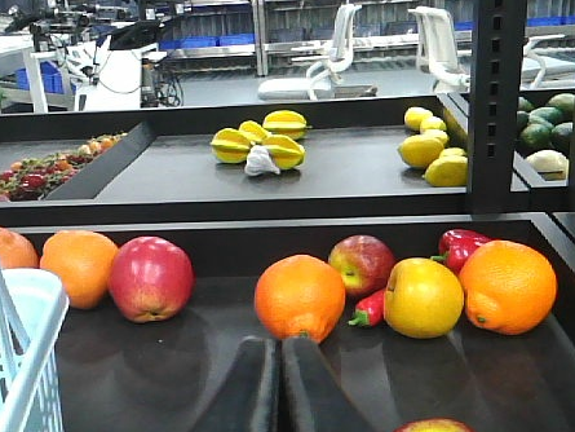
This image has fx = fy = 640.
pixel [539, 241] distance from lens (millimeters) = 751
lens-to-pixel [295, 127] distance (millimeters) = 1491
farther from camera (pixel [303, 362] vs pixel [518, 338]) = pixel [518, 338]
